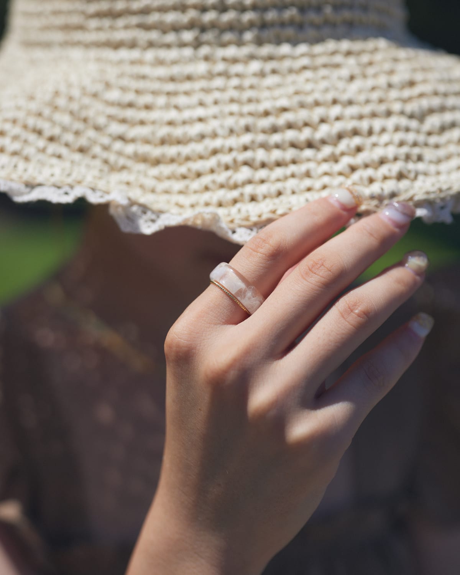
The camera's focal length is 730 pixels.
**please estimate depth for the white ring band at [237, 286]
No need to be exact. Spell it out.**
Two hundred fifty-six millimetres.

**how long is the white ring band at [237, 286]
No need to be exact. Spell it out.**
Twenty-one millimetres.

